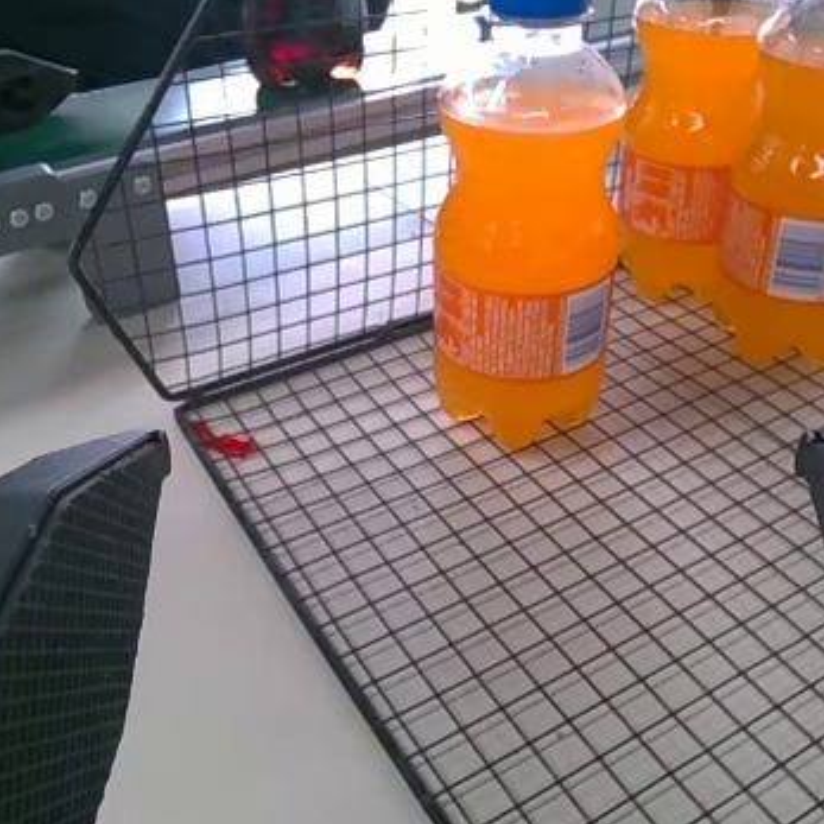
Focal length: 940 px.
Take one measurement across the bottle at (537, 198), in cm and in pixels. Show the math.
Real span ≈ 5.4 cm
Edges: (446, 196), (610, 201)
Span in pixels = √((610 - 446)² + (201 - 196)²) = 164 px
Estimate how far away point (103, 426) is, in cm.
36.5
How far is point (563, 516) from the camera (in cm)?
30.8
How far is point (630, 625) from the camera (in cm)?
26.8
